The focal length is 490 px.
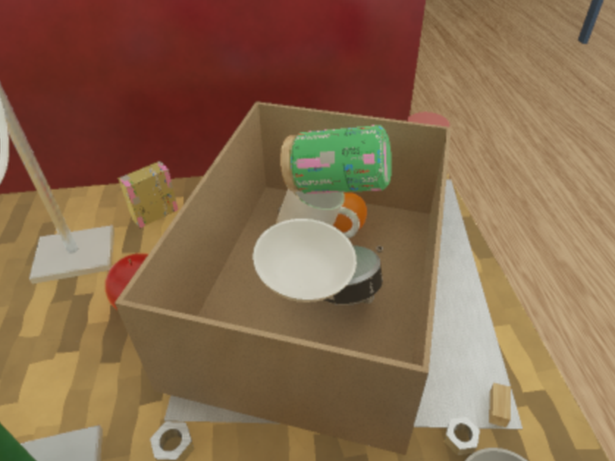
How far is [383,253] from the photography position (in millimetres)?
745

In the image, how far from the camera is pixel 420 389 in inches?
17.32

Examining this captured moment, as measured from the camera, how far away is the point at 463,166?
7.016 ft

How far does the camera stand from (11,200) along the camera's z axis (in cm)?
85.7

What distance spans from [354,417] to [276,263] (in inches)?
7.31

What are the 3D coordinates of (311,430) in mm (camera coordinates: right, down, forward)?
(6, 223, 558)

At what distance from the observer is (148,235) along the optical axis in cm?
78.8

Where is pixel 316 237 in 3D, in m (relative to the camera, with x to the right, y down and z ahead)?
(0.011, 0.007, 0.588)

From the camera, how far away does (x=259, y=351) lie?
0.469m

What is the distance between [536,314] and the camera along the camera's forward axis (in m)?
1.568

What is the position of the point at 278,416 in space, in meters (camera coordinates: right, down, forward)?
(-0.032, 0.206, 0.555)

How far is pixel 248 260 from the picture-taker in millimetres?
740

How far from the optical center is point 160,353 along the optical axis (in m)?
0.525
